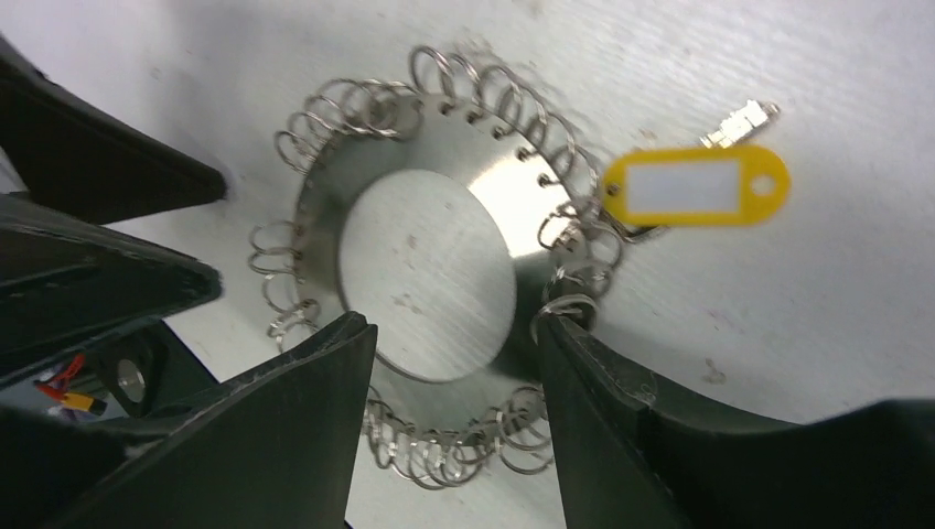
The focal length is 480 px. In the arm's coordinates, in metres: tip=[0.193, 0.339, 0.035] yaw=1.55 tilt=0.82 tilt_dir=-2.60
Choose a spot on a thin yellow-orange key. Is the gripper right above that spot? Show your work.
Thin yellow-orange key: at (699, 186)
Going straight down, the gripper lands at: (499, 297)
Error right in the image ≈ 0.063 m
Error up in the image ≈ 0.042 m
Image right, in the arm's axes = (cos(yaw), sin(yaw)) = (cos(1.55), sin(1.55)) = (0.021, 1.000)
Image up, in the arm's axes = (-sin(yaw), cos(yaw)) = (-1.000, 0.021)
Move = error right × image right + error up × image up = 0.063 × (0.021, 1.000) + 0.042 × (-1.000, 0.021) = (-0.041, 0.064) m
New position = tip + move = (0.193, 0.339) + (-0.041, 0.064) = (0.152, 0.403) m
Distance to move = √((-0.041)² + 0.064²) = 0.076 m
Lined up (within 0.02 m)? 0.076 ≥ 0.02, so no
